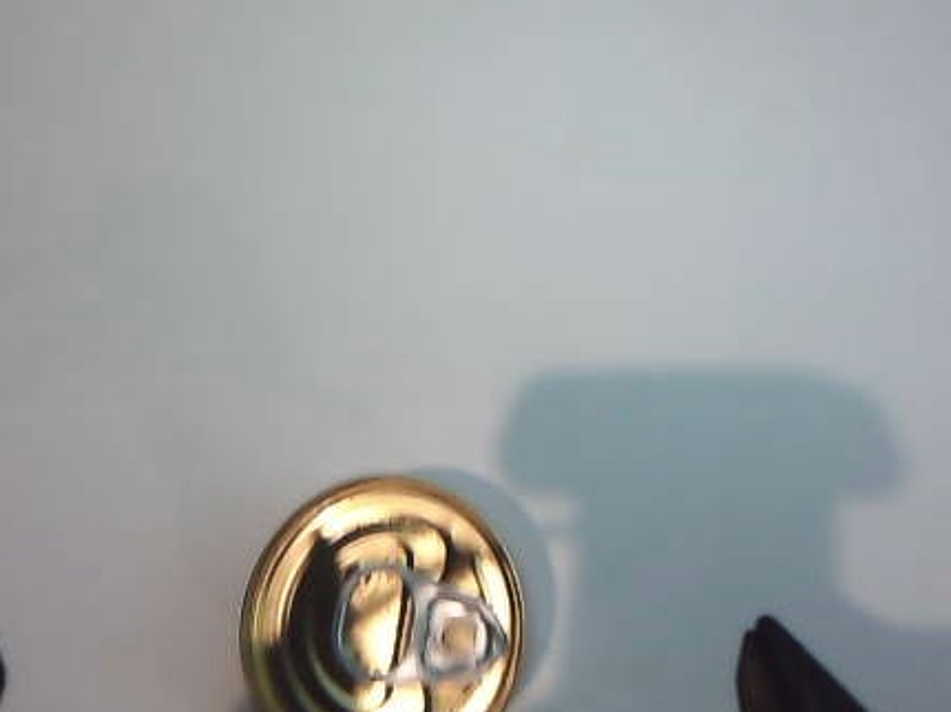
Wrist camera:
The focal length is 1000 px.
### If the end effector travels 10 cm straight along where it's pointed, does it stop short of the can near (383, 606)? Format: JSON
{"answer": false}

